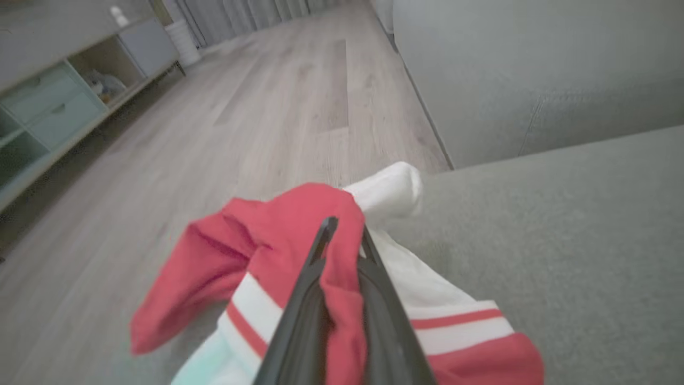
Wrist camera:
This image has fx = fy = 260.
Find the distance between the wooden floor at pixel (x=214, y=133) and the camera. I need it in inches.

51.4 in

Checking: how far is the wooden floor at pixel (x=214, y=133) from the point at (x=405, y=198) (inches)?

54.7 in

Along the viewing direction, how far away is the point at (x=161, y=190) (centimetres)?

106.7 cm

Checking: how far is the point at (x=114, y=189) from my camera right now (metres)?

1.177 m

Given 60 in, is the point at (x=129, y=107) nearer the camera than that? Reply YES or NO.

NO

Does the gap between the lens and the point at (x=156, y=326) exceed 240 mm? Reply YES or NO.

NO

